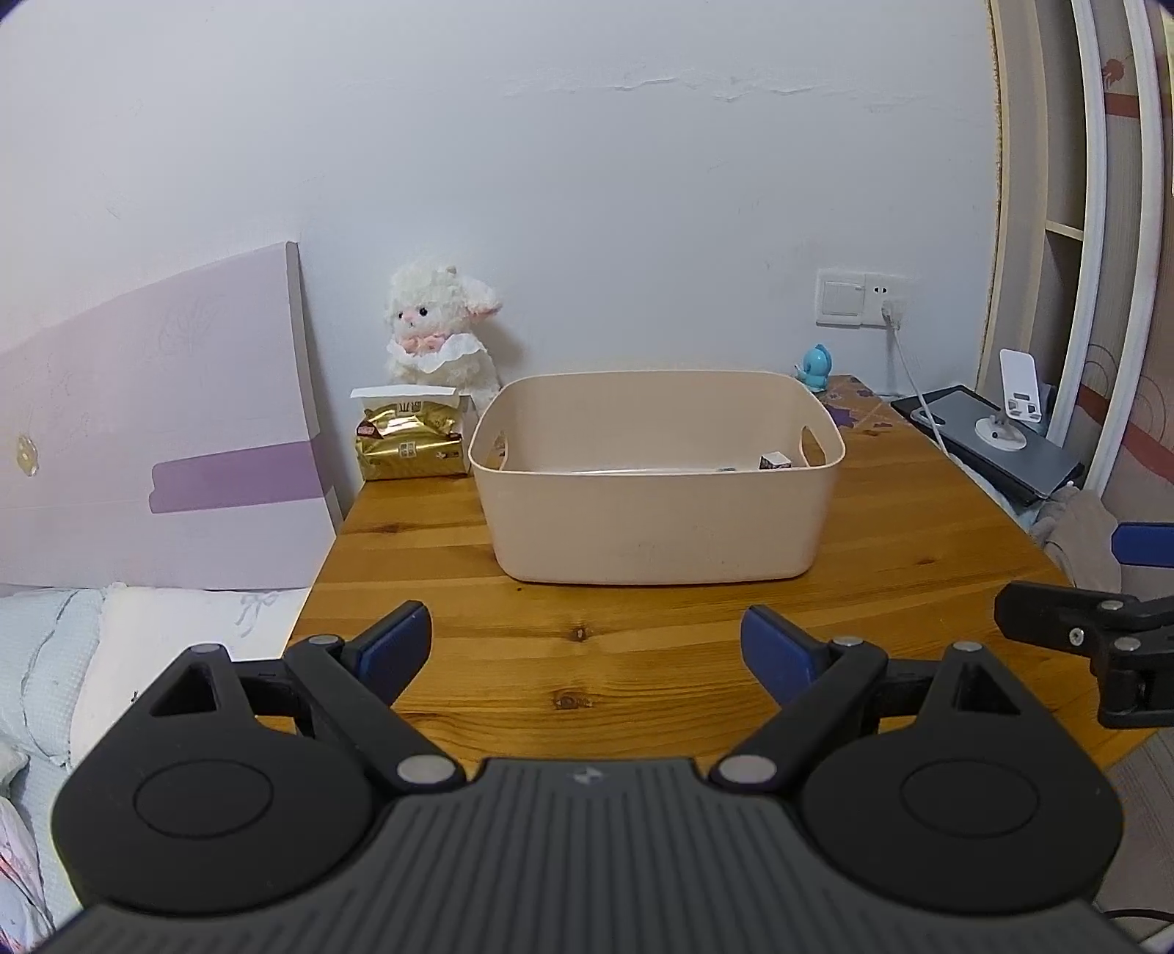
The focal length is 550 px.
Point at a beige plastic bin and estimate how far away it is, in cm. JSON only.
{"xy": [654, 514], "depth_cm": 38.7}
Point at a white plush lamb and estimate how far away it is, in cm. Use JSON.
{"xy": [437, 335], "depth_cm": 65.6}
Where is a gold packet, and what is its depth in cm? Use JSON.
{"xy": [412, 445], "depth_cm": 60.0}
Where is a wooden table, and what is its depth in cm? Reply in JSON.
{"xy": [588, 661], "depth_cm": 37.9}
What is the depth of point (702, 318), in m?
0.78
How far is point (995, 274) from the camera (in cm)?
74.8
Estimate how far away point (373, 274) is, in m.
0.71
